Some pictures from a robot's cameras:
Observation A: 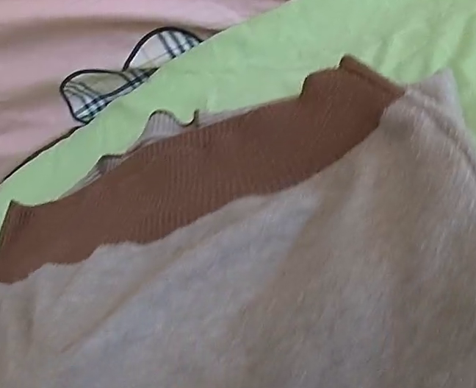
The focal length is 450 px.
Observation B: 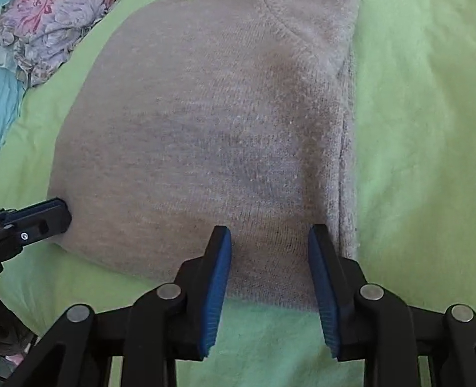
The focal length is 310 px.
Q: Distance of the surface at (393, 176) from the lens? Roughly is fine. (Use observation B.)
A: About 135 millimeters
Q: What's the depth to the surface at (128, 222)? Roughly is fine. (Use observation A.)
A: About 306 millimeters
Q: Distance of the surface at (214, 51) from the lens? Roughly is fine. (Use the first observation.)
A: About 469 millimeters
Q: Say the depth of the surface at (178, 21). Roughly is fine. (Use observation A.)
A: About 485 millimeters
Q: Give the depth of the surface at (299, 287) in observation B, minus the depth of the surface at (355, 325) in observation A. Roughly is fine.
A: -49 millimeters
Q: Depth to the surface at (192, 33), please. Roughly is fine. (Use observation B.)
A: About 182 millimeters
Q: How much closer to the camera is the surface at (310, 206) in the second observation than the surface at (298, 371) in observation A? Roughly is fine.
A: 49 millimeters
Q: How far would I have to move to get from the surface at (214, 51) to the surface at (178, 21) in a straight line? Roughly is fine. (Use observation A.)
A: About 63 millimeters
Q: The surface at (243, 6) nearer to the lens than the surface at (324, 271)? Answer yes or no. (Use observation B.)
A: No
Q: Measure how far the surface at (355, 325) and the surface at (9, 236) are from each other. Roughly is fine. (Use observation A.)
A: About 375 millimeters
